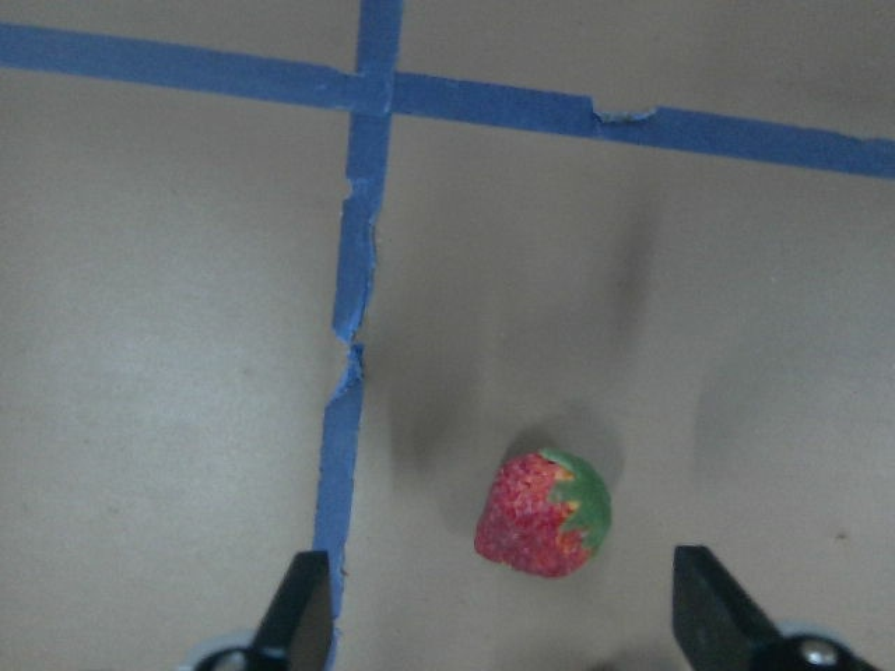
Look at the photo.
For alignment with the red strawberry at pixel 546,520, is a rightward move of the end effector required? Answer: yes
